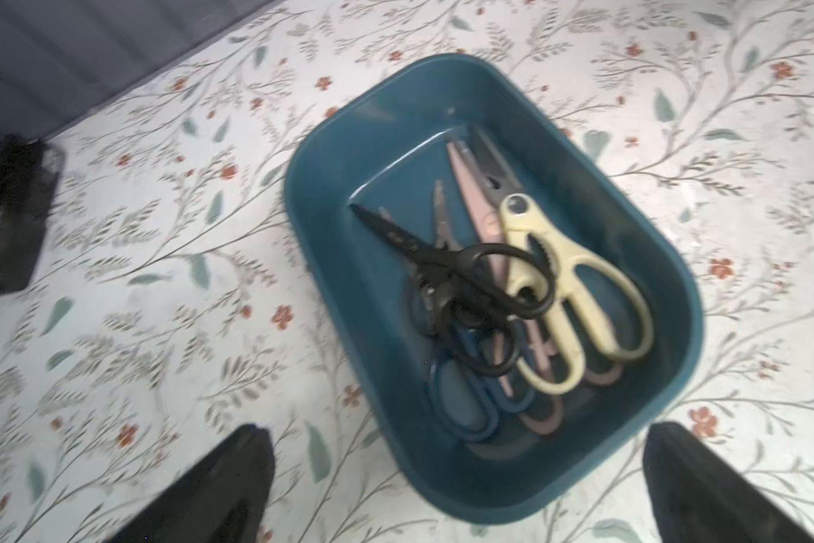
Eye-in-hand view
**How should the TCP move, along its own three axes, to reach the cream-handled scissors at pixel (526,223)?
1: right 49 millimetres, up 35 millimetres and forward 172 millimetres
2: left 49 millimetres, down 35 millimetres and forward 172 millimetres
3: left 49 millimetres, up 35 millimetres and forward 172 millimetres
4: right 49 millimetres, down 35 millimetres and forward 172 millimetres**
4

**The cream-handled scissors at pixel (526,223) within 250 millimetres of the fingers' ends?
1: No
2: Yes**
2

